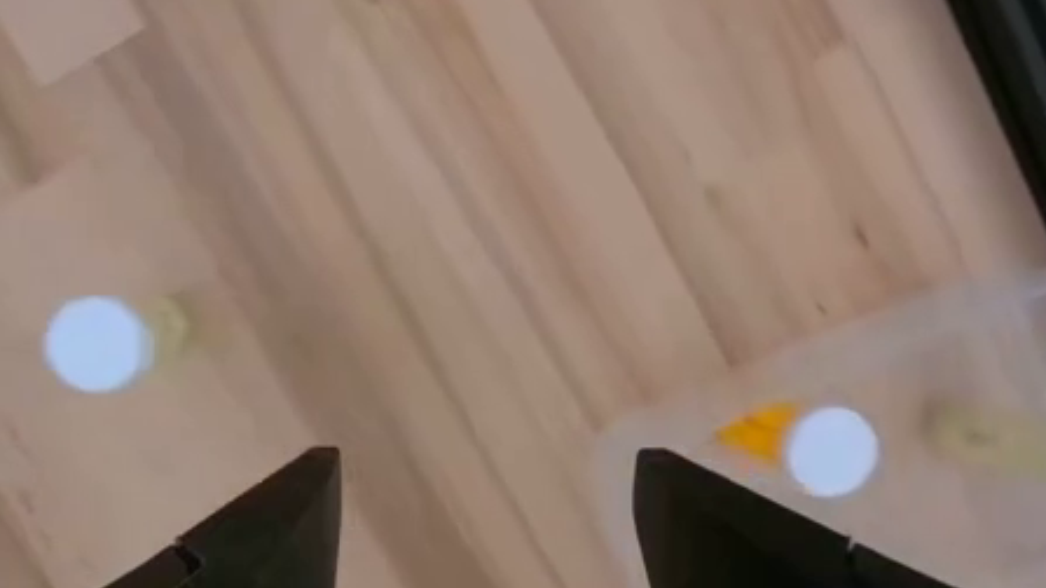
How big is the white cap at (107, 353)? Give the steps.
Actual size ≈ 2.7 cm
Opposite edges: (62, 308), (133, 379)
Size in the image = sqrt((133 - 62)^2 + (379 - 308)^2) = 100 px
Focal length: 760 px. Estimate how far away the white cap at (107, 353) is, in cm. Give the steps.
Distance = focal length * actual size / size in the image = 760 * 2.7 / 100 = 20.5 cm
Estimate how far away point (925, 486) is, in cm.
29.2
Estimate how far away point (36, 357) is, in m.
0.267
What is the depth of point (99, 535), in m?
0.274
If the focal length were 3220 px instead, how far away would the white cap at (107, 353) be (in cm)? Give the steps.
Distance = focal length * actual size / size in the image = 3220 * 2.7 / 100 = 86.9 cm
